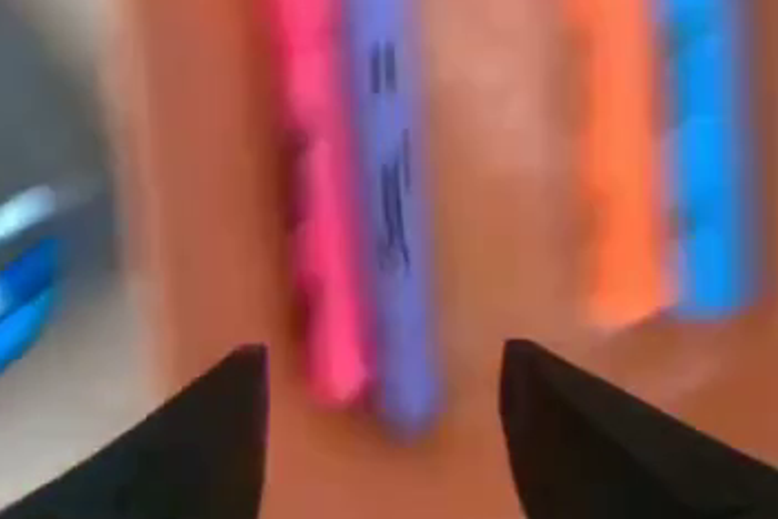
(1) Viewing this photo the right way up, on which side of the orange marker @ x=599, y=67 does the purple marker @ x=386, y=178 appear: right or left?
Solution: left
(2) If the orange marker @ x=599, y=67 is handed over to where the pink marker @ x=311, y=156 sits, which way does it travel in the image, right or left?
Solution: left
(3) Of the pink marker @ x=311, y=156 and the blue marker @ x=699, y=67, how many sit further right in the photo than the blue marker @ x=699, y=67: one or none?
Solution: none
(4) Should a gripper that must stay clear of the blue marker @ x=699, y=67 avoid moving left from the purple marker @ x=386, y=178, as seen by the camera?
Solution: no
